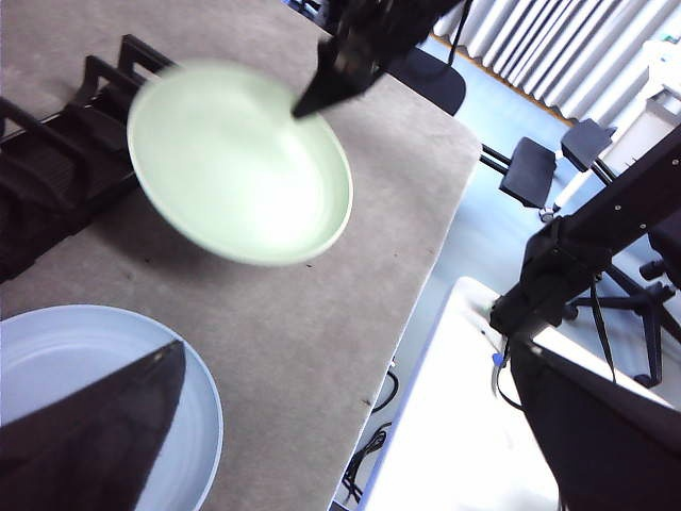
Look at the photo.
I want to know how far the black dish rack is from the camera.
46.2 centimetres.
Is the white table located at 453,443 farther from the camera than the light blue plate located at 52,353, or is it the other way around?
The white table.
